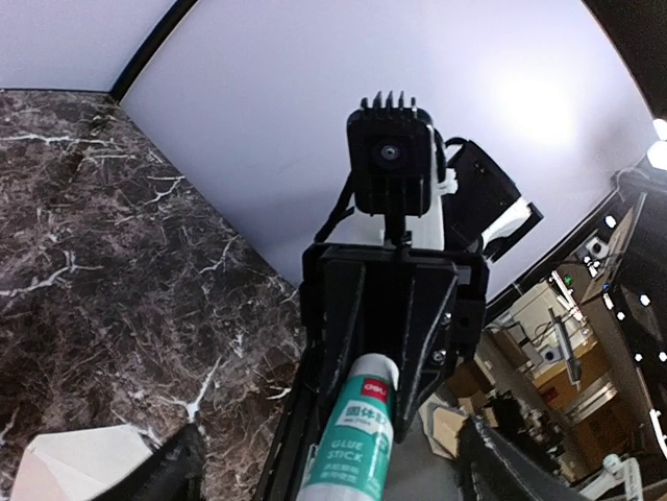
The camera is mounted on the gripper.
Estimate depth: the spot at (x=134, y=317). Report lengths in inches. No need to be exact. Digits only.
15
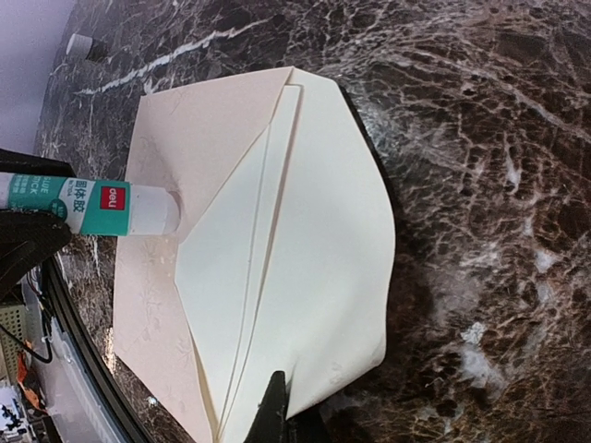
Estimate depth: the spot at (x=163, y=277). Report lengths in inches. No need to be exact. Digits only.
5
